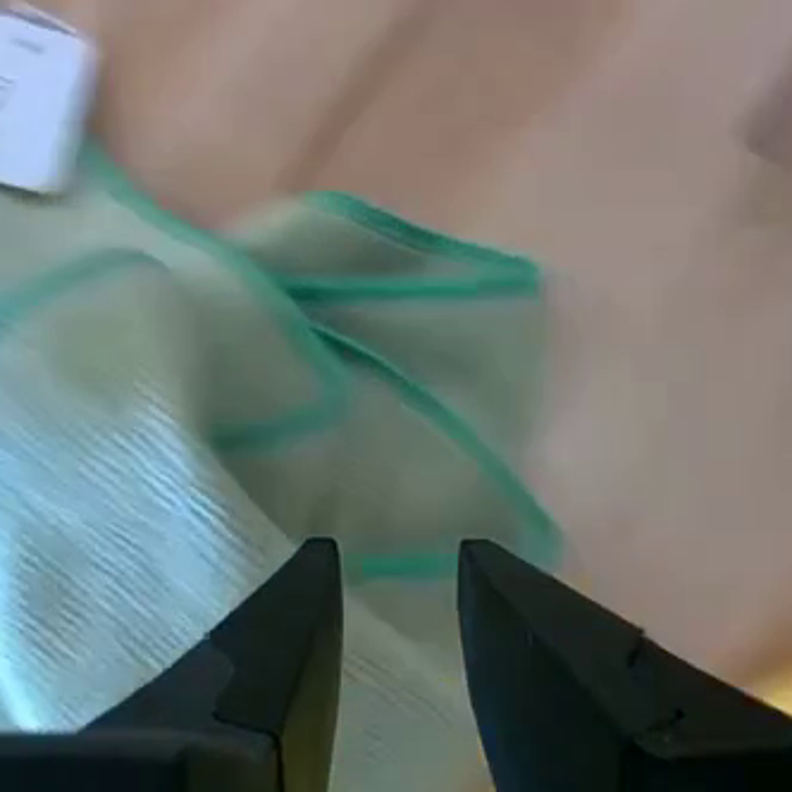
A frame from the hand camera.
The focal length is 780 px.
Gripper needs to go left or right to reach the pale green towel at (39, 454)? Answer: left
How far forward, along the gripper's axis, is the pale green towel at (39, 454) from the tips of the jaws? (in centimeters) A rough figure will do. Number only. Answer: 4
